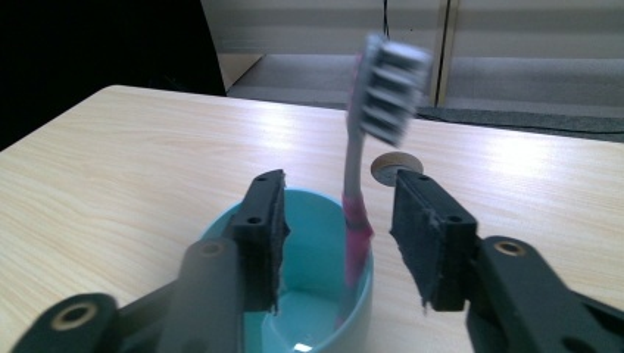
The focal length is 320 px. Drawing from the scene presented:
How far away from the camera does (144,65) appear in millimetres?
1297

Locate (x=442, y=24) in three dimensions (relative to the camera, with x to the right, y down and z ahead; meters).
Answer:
(0.498, -0.578, 1.210)

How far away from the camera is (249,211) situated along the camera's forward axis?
3.07 inches

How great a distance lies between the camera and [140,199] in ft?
1.126

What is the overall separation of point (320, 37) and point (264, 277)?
149.9cm

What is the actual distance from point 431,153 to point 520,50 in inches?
46.95

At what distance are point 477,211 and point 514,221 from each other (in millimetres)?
27

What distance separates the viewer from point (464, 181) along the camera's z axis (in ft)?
0.941

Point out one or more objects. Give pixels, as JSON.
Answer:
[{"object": "toothbrush", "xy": [359, 199]}]

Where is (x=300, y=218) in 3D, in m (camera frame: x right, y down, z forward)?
(-0.006, 0.024, 0.183)

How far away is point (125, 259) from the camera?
28.6 cm

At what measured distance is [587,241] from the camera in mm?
229

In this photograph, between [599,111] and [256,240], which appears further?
[599,111]

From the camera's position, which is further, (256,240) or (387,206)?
(387,206)

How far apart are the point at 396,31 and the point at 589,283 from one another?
4.171 ft

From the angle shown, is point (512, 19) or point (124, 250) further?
point (512, 19)

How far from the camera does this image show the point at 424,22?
122.8 cm

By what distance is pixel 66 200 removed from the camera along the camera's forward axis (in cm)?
36.2
